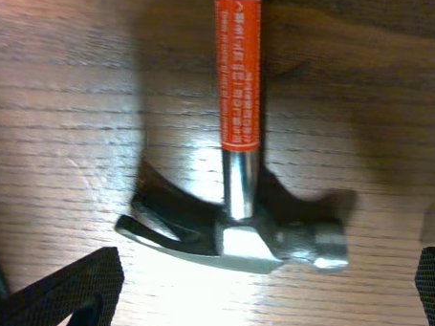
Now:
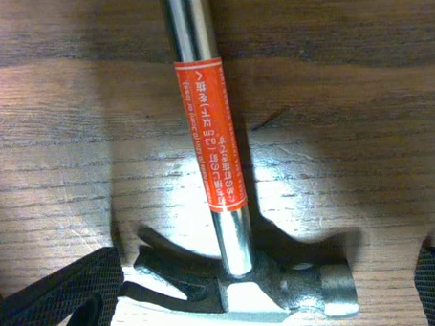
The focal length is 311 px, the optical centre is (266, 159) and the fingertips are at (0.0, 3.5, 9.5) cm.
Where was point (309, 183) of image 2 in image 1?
[317, 140]
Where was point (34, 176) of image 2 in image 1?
[40, 96]
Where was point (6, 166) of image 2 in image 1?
[11, 81]
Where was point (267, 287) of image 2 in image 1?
[264, 234]
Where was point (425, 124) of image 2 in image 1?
[433, 97]
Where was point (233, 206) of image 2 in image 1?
[247, 147]
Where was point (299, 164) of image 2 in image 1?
[311, 120]
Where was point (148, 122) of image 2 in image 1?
[171, 56]
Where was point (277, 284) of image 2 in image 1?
[273, 233]
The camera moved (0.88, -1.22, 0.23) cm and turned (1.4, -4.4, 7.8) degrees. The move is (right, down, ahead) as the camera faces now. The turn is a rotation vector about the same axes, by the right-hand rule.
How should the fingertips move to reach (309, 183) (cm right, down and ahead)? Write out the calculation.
Match in image 1: (317, 140)
Lens distortion: small
Without the rotation = (317, 140) rotated by (-1.4, 4.4, -7.8) degrees = (339, 139)
Parallax in y = 139 - 183 = -44 px
Pixels from centre = 139 - 159 = -20 px
Depth = (focal length * move down - pixels from centre * move ahead) / parallax = (311 * (-1.22) - (-20) * 0.23) / (-44) = (-379.42 - (-4.6)) / (-44) = -374.82 / (-44) = 8.5 cm
Right of the camera = (x - centre x) * depth / focal length = (309 - 266) * 8.5 / 311 = 1.2 cm
Down from the camera = (y - centre y) * depth / focal length = (183 - 159) * 8.5 / 311 = 0.7 cm
From the fingertips = (right, down, depth) - fingertips = (1.2, 0.7, 8.5) - (0.0, 3.5, 9.5) = (1.2, -2.8, -1.0) cm
If I closed now, would that point be between the fingertips? no
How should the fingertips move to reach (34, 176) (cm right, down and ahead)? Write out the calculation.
Match in image 1: (40, 96)
Lens distortion: small
Without the rotation = (40, 96) rotated by (-1.4, 4.4, -7.8) degrees = (70, 135)
Parallax in y = 135 - 176 = -41 px
Pixels from centre = 135 - 159 = -24 px
Depth = (focal length * move down - pixels from centre * move ahead) / parallax = (311 * (-1.22) - (-24) * 0.23) / (-41) = (-379.42 - (-5.52)) / (-41) = -373.9 / (-41) = 9.1 cm
Right of the camera = (x - centre x) * depth / focal length = (34 - 266) * 9.1 / 311 = -6.8 cm
Down from the camera = (y - centre y) * depth / focal length = (176 - 159) * 9.1 / 311 = 0.5 cm
From the fingertips = (right, down, depth) - fingertips = (-6.8, 0.5, 9.1) - (0.0, 3.5, 9.5) = (-6.8, -3.0, -0.4) cm
If I closed now, would that point be between the fingertips? no
